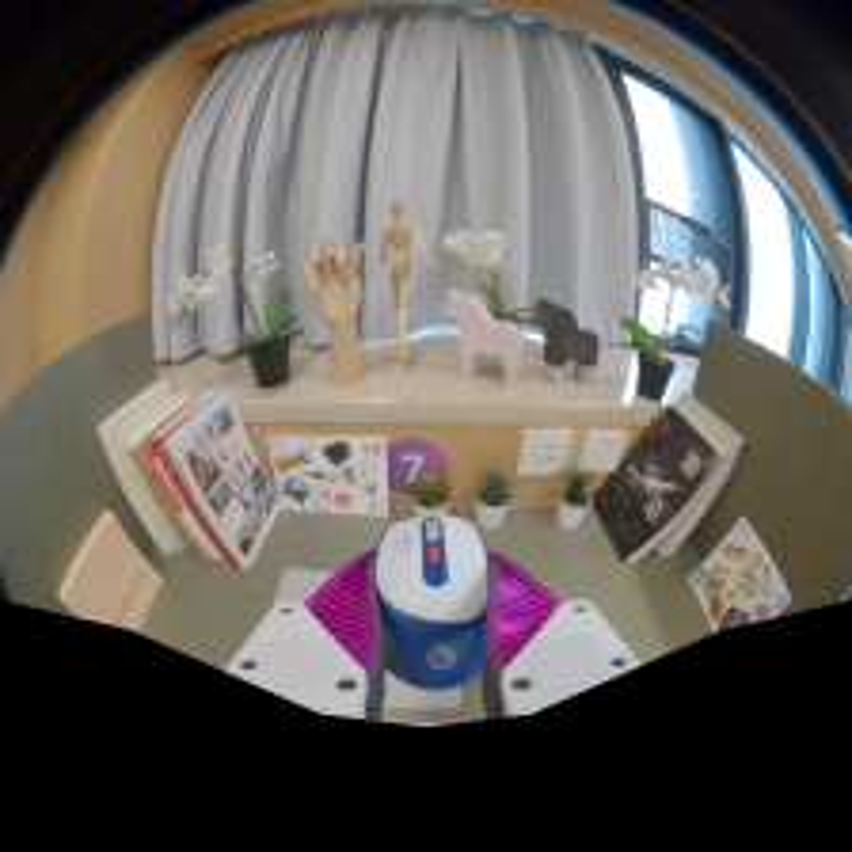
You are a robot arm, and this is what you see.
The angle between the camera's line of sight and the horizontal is 28 deg.
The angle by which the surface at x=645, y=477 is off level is 64 deg.
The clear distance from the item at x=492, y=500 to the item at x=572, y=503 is 94 mm.
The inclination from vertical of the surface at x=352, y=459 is 9 deg.
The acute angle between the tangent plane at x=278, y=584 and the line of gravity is 90 deg.
